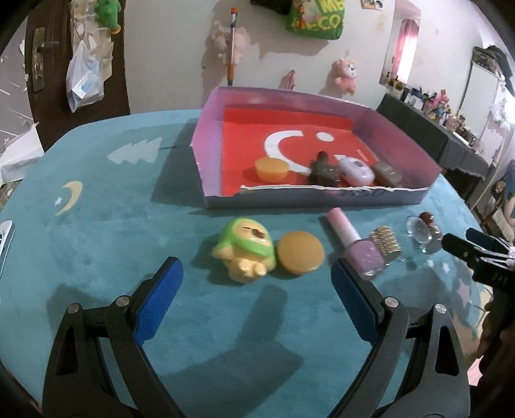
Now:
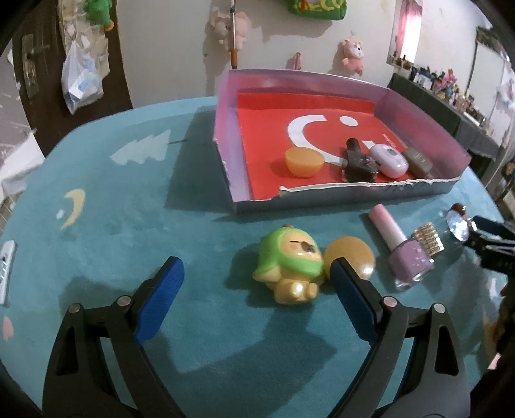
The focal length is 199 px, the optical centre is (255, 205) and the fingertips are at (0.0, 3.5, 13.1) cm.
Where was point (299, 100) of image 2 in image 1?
[281, 116]
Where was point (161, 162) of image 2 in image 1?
[151, 164]
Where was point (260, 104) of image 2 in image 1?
[244, 119]
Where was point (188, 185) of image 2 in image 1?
[172, 184]
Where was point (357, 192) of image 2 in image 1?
[313, 195]
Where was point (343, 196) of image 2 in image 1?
[302, 199]
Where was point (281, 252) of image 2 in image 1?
[235, 235]
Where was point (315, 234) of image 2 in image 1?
[273, 230]
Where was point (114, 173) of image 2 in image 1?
[109, 170]
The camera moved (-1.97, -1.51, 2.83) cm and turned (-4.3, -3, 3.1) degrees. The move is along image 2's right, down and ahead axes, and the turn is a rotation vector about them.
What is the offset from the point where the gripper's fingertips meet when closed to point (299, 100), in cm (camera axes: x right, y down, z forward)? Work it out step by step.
Same point in image 1: (281, 116)
Lens distortion: too large to triangulate
Depth by eye: about 28.4 cm
Right of the camera: about 7.0 cm
Down from the camera: about -16.9 cm
Offset = (right, down, depth) - fingertips = (7.0, -16.9, 28.4) - (0.0, 3.5, 13.1) = (7.0, -20.4, 15.3) cm
Between the fingers? no
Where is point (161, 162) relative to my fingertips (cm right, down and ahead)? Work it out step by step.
Same point in image 1: (151, 164)
Lens distortion: too large to triangulate
Depth by eye: about 20.6 cm
Right of the camera: about -10.8 cm
Down from the camera: about -4.9 cm
Offset = (right, down, depth) - fingertips = (-10.8, -4.9, 20.6) - (0.0, 3.5, 13.1) = (-10.8, -8.4, 7.5) cm
Between the fingers? no
